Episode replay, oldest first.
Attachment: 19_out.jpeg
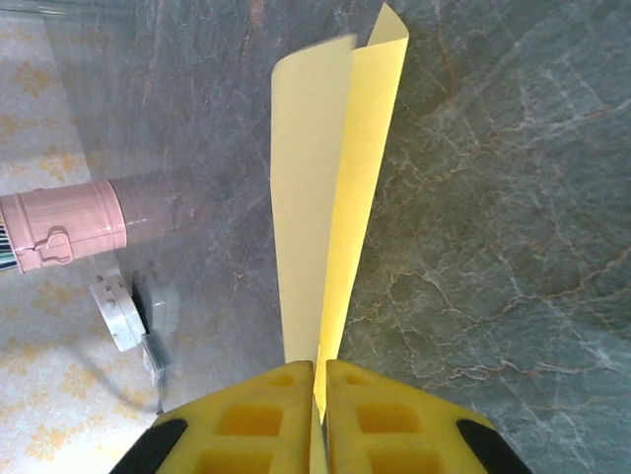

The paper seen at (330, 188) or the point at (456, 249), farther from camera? paper seen at (330, 188)
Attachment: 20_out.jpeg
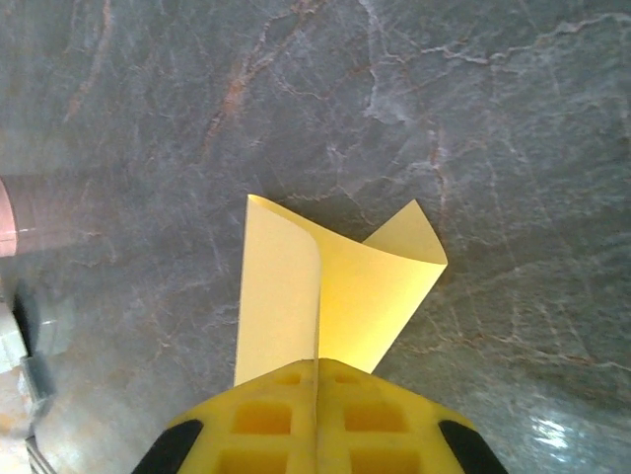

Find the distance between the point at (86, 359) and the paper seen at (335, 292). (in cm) 29.8
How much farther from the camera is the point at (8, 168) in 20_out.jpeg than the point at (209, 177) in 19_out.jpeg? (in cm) 14.7
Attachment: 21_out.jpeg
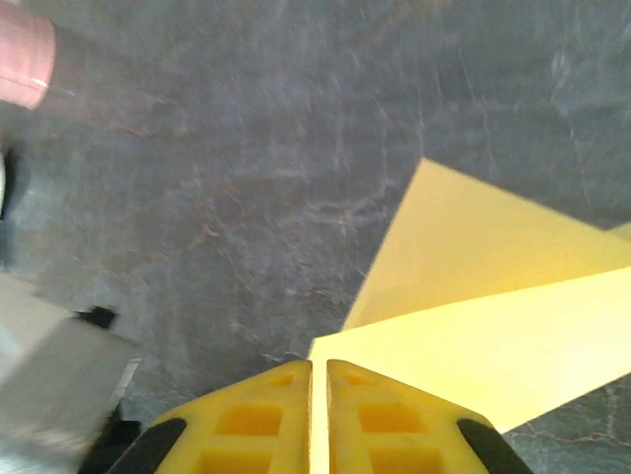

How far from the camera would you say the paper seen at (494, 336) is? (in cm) 11.6
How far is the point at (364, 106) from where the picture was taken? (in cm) 15.2
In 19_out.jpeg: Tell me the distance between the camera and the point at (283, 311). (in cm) 20.5
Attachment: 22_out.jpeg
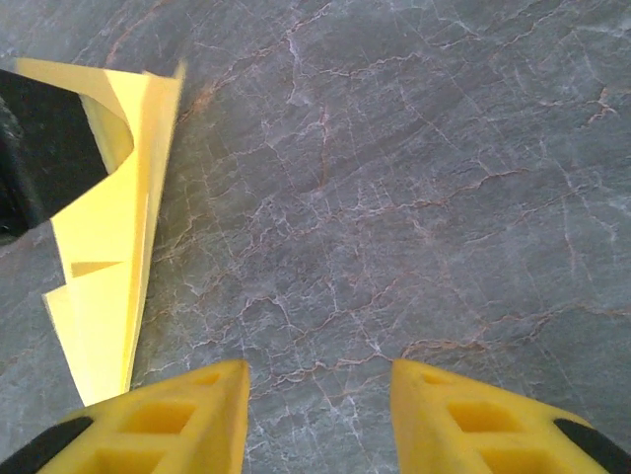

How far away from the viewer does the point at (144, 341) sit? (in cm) 20.2
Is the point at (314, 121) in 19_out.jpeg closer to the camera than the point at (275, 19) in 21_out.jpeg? yep
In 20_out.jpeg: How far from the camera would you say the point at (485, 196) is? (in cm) 9.3
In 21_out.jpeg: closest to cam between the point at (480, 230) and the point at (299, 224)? point at (480, 230)
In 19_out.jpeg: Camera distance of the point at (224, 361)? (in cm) 31.0
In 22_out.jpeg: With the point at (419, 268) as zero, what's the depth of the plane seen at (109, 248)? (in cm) 3.7
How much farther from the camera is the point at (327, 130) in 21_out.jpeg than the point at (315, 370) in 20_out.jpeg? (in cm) 8.1
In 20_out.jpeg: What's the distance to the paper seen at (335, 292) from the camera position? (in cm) 12.4
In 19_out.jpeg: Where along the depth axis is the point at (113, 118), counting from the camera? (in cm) 39.9
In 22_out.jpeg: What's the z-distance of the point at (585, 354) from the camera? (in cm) 11.9
